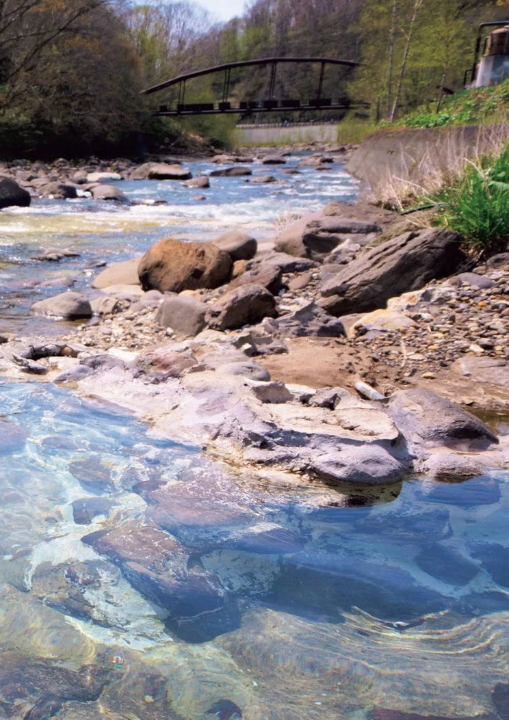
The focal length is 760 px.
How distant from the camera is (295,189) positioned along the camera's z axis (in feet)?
63.7

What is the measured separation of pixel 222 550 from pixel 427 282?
409 cm

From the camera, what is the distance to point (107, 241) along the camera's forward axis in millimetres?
10969

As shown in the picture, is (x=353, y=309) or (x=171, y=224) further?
(x=171, y=224)

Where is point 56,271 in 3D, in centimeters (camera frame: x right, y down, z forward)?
(-231, -102, 871)

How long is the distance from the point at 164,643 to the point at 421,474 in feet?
5.40

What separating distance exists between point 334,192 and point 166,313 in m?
13.2

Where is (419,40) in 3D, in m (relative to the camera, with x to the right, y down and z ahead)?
(6.18, -12.08, 29.59)

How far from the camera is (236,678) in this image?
2.03 metres

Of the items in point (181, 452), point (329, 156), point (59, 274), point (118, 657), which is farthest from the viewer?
point (329, 156)

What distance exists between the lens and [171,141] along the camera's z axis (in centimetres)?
3594

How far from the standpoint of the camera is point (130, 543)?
8.83 feet

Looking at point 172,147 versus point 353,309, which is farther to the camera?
point 172,147

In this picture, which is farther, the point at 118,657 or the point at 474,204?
the point at 474,204

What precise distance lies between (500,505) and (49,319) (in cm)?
442

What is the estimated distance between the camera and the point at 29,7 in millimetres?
28184

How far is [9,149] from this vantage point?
25.4 m

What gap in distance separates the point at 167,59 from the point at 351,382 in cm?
4439

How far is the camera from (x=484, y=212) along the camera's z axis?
6.37m

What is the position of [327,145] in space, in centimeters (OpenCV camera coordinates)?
(371, -1111, 3997)

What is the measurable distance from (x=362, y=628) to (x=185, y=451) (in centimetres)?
145

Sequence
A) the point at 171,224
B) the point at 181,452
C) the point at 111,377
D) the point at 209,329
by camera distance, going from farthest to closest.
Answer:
the point at 171,224 → the point at 209,329 → the point at 111,377 → the point at 181,452

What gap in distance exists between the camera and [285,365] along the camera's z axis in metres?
4.71
